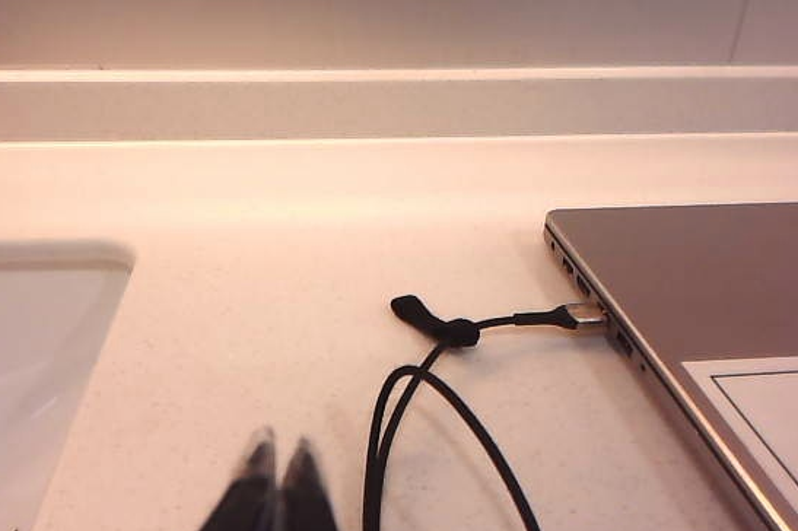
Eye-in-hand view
* **side offset from the fingertips to the silver laptop located at (x=695, y=285):** Right 168 mm
* **the silver laptop located at (x=695, y=285) ahead of fingertips along the approach axis:** 187 mm
